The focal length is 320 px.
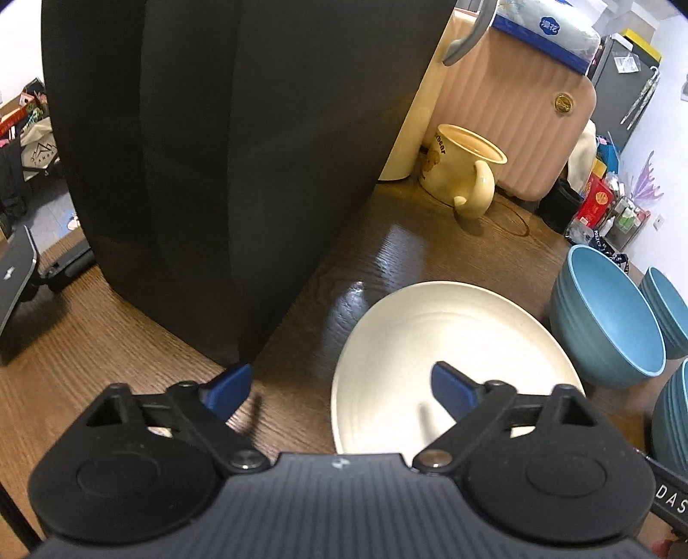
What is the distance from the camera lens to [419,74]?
220mm

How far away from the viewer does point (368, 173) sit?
0.844 feet

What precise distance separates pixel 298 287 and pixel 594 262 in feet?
0.970

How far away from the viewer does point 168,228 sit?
111mm

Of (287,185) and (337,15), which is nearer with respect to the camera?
(337,15)

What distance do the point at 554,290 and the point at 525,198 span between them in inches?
9.47

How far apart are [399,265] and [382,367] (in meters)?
0.112

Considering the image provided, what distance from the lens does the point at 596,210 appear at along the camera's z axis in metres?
1.396

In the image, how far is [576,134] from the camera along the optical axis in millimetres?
324

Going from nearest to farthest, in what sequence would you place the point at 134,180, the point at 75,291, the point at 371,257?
the point at 134,180
the point at 75,291
the point at 371,257

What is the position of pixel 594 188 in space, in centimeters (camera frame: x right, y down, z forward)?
(145.3, -56.3, 137.3)

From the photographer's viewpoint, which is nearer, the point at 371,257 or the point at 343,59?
the point at 343,59

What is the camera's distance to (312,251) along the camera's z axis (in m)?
0.211

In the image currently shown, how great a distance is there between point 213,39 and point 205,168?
39mm

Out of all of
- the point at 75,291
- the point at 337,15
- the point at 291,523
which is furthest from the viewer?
the point at 75,291

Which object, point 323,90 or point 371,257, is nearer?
point 323,90

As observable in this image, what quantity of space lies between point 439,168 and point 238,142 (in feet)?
1.049

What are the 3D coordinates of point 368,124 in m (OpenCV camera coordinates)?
(0.015, -0.098, 0.177)

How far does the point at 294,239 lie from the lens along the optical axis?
0.166 meters

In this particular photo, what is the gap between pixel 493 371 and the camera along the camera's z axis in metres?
0.211

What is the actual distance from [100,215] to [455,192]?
0.349m

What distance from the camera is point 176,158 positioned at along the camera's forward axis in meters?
0.086

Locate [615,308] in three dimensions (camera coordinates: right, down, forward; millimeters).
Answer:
(293, 24, 253)
